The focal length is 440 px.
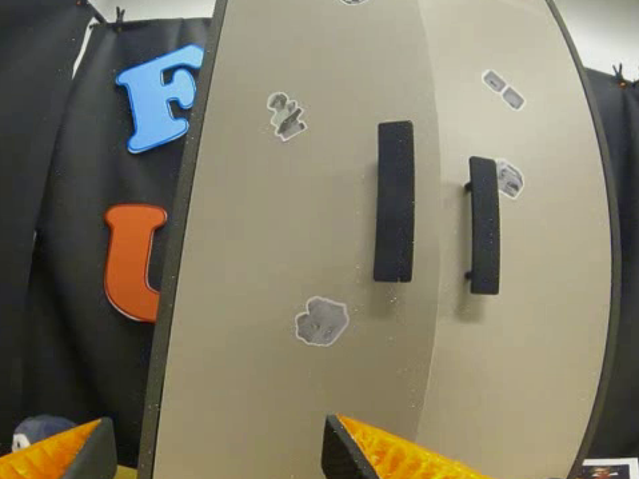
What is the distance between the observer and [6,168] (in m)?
0.694

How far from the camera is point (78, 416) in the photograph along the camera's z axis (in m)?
0.804

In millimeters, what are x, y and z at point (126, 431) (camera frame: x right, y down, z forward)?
(-428, 521, 832)

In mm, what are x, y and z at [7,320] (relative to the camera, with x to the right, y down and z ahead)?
(-648, 204, 710)

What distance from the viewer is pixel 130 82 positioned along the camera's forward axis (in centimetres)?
96.6

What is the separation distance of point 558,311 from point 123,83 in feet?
3.600

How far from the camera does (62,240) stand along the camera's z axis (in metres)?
0.841

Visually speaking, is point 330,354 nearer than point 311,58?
Yes

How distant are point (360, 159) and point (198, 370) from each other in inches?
10.93

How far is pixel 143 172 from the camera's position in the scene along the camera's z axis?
3.076 feet

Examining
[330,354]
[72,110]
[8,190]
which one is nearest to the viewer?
[330,354]

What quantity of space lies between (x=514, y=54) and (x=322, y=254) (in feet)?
1.335

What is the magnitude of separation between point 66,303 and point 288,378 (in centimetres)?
70.5

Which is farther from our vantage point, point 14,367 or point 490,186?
point 14,367

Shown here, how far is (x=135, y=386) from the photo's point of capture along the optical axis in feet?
2.813

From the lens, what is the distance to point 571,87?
0.471 m

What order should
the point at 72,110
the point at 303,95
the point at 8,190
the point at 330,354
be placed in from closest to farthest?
the point at 330,354
the point at 303,95
the point at 8,190
the point at 72,110

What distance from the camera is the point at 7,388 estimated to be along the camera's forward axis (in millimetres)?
693

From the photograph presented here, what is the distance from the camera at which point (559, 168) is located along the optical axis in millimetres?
444

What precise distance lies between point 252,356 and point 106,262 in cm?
66.1

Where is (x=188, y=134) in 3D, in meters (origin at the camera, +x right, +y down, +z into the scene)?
(-0.141, -0.133, 0.441)

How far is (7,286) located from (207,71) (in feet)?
2.215
